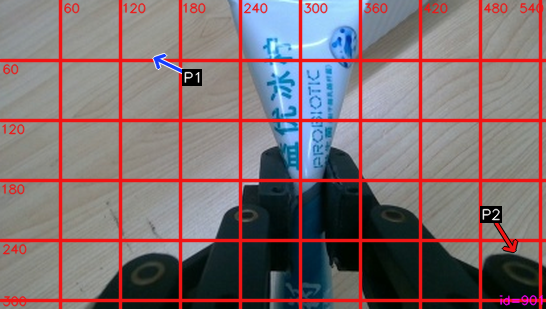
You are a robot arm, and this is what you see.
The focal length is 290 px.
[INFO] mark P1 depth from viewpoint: 9.6 in
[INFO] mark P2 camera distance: 7.5 in
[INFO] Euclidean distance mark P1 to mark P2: 12.0 in
